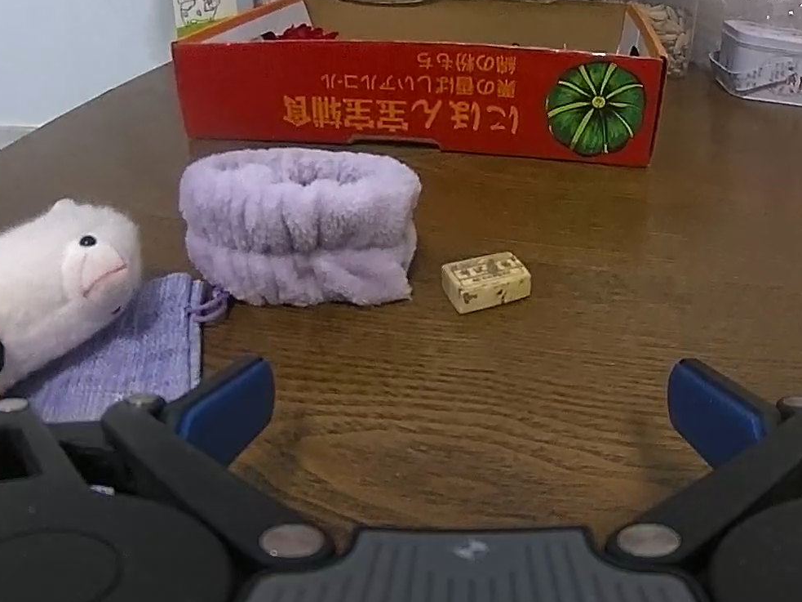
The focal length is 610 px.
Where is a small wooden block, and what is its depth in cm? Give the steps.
Position in the image: (487, 280)
Opposite edges: (445, 290), (529, 272)
Size in pixels = sqrt((529 - 445)^2 + (290 - 272)^2) = 86 px
Actual size ≈ 3.4 cm
Depth = focal length * actual size / size in pixels = 610 * 3.4 / 86 = 24.1 cm
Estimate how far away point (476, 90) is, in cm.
35.4
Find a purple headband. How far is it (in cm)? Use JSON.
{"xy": [288, 225], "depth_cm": 21.0}
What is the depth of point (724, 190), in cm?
34.2
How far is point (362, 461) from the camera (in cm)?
17.1
